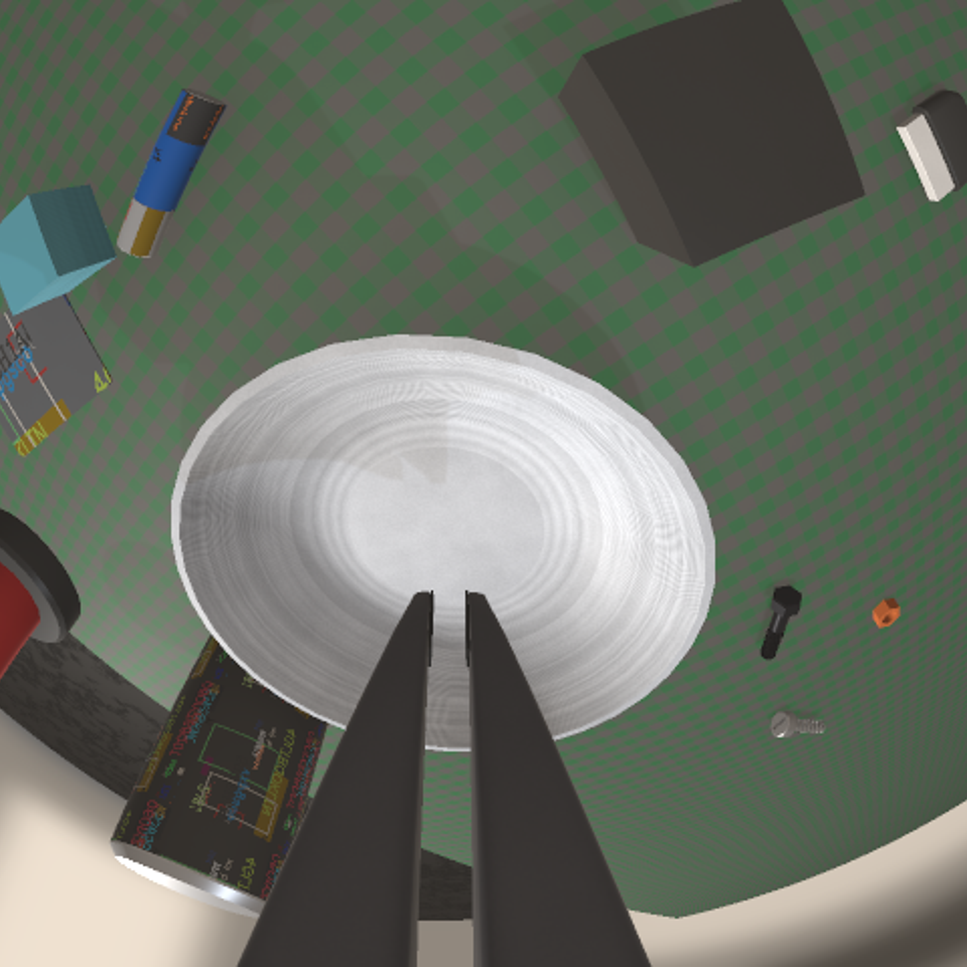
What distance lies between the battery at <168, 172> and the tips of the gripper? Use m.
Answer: Approximately 0.140 meters.
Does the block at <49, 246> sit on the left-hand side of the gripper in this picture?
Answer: Yes
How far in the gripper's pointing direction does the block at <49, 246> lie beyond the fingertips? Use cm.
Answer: About 2.5 centimeters along the axis.
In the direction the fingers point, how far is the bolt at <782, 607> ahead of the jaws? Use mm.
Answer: 25 millimeters in the pointing direction.
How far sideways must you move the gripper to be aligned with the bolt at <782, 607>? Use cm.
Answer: I'd say 13.1 centimeters to the right.
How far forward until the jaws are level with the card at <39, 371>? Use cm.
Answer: Approximately 5.8 centimeters.
